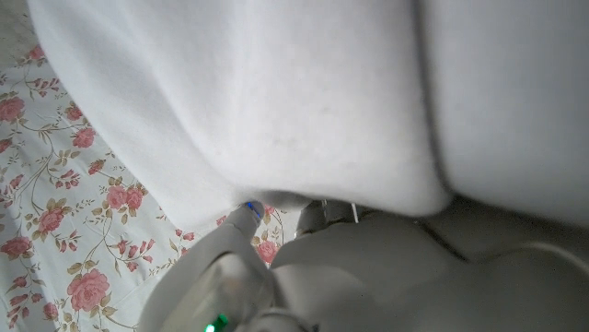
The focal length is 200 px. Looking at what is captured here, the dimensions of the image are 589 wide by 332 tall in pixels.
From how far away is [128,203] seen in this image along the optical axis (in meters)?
0.538

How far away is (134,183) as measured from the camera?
553 mm

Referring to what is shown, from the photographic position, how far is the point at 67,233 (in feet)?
1.689

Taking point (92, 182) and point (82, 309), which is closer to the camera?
point (82, 309)

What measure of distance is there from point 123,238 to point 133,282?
104 mm

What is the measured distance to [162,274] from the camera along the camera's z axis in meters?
0.493

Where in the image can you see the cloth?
(304, 92)

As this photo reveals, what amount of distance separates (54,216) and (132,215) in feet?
0.643

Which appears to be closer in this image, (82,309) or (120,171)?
(82,309)

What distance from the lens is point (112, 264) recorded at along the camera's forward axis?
49.8 cm

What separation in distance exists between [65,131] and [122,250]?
388mm

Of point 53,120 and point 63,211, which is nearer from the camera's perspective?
point 63,211

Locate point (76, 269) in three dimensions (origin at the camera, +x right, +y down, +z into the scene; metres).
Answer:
(-0.511, 0.216, 0.490)

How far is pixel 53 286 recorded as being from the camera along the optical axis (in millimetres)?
480

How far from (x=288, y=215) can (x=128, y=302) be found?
16.27 inches

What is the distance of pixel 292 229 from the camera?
514mm

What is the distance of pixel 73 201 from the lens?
0.540m

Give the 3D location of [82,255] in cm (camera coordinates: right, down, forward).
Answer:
(-50.8, 19.0, 50.1)
